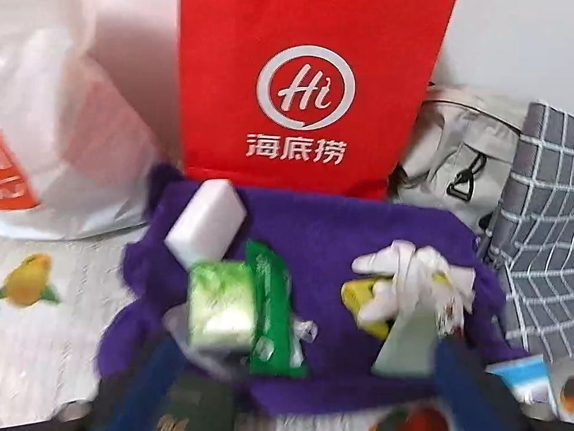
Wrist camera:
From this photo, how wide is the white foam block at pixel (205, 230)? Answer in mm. 55 millimeters.
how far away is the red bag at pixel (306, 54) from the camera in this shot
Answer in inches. 10.6 inches.
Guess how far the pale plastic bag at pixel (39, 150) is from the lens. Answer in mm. 210 millimeters.
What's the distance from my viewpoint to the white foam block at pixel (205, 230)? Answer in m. 0.314 meters.
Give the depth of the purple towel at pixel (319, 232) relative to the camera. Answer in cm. 39.1 centimeters.
